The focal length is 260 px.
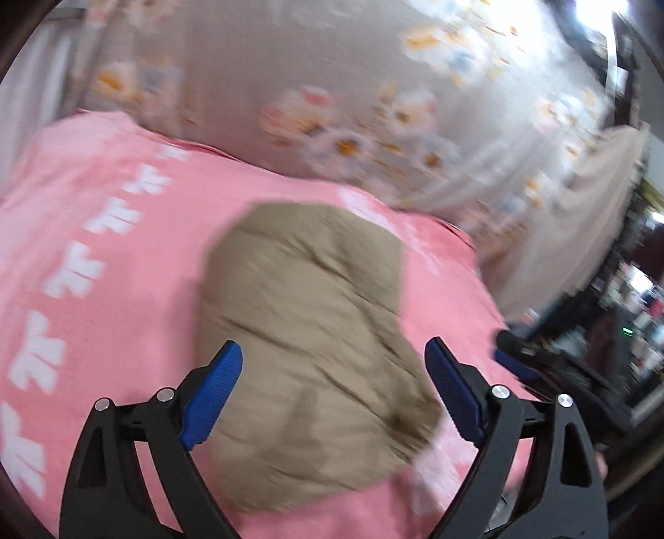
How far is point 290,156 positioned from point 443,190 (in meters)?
0.553

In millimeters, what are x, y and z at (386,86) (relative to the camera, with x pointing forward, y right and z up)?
(535, 143, 481)

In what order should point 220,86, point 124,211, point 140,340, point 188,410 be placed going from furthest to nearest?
point 220,86
point 124,211
point 140,340
point 188,410

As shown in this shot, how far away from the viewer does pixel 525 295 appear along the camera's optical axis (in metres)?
0.967

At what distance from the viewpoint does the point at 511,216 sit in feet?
2.689

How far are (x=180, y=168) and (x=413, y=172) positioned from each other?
0.713 meters

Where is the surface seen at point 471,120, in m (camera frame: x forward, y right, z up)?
(0.628, 0.451, 0.482)

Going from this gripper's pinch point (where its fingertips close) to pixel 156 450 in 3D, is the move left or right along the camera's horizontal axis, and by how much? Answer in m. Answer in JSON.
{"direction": "left", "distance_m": 0.046}

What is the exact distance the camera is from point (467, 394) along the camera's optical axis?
71 mm

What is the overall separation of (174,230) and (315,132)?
447 millimetres

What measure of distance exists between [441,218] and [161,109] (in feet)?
3.402

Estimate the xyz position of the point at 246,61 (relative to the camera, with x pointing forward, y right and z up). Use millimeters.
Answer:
(429, -200, 491)

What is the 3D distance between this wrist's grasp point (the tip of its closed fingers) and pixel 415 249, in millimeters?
736

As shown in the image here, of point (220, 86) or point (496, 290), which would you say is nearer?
point (220, 86)

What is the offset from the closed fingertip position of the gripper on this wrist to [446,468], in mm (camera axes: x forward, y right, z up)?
(149, 181, -278)

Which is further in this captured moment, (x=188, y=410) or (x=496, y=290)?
(x=496, y=290)

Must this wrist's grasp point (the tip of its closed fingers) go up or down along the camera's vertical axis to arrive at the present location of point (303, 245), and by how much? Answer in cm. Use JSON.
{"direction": "up", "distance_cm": 5.9}

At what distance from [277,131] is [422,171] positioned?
49.2 centimetres

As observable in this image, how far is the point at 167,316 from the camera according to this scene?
292mm

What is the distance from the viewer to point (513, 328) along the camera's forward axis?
1.068 m

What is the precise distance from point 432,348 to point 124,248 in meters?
0.453

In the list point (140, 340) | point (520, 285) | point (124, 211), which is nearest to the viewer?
point (140, 340)

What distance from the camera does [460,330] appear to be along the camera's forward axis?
0.576 metres

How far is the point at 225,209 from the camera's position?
1.688 feet

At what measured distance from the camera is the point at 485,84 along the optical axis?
0.524 meters

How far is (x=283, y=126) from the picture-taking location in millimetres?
593

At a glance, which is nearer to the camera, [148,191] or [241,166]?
[148,191]
